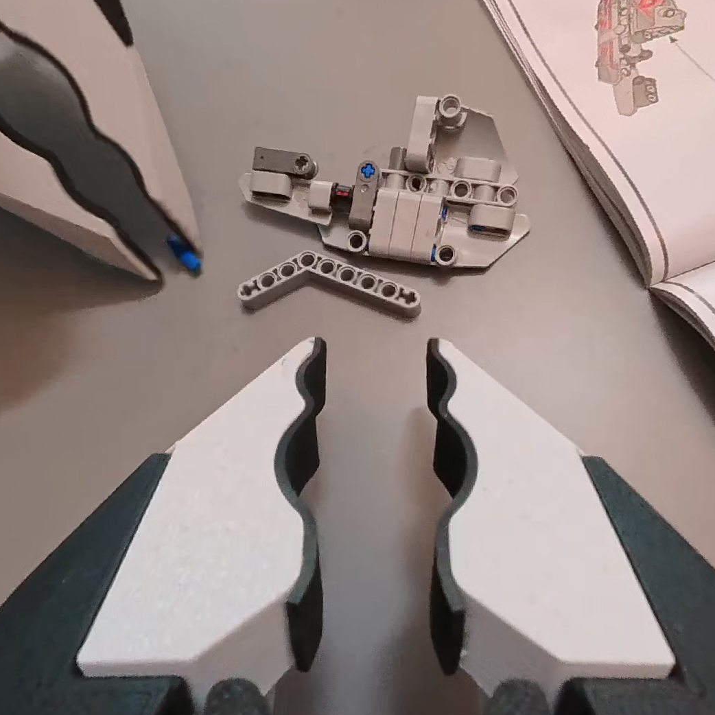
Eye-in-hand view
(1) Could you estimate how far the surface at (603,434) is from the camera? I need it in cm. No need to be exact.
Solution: The camera is 17 cm from the surface at (603,434).
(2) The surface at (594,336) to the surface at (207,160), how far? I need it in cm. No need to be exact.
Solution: Looks like 17 cm.
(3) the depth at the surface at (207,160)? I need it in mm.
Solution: About 233 mm from the camera.
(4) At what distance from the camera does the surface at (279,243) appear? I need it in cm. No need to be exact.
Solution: The depth is 21 cm.
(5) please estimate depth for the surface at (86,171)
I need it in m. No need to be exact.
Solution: 0.24 m or so.
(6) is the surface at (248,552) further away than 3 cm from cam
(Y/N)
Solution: Y
